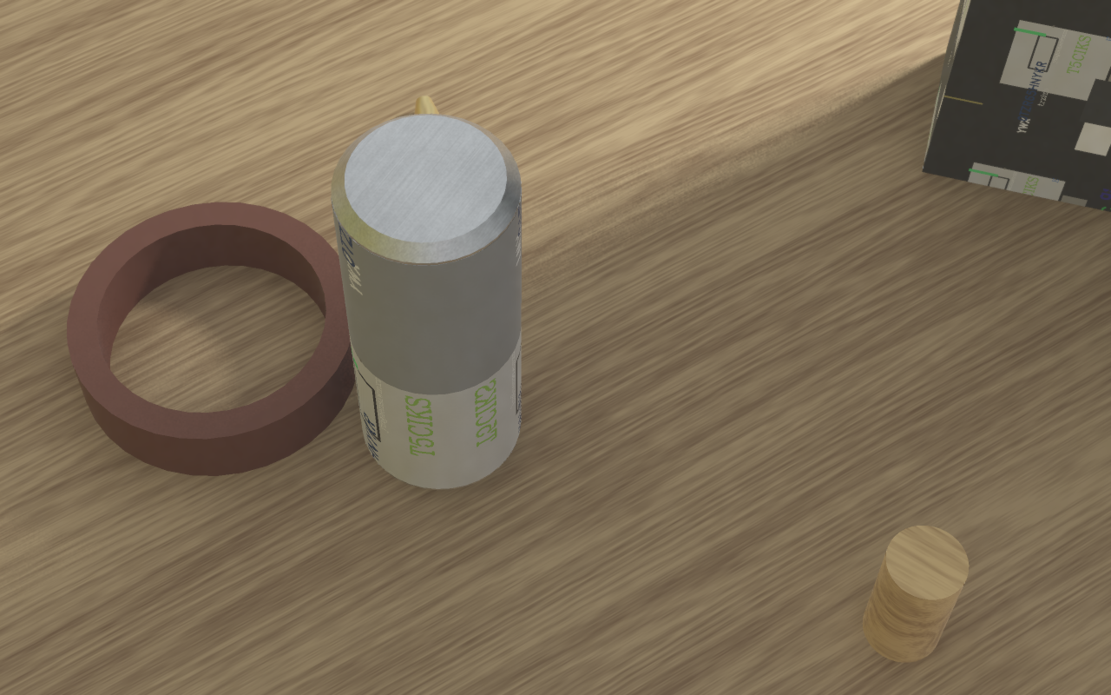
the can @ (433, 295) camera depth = 0.517 m
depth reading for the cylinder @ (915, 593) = 0.547 m
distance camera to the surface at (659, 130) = 0.701 m
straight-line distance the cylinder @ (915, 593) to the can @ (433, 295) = 0.167 m
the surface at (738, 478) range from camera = 0.619 m
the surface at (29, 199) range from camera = 0.678 m
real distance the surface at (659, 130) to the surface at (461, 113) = 0.075 m
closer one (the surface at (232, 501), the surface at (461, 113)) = the surface at (232, 501)
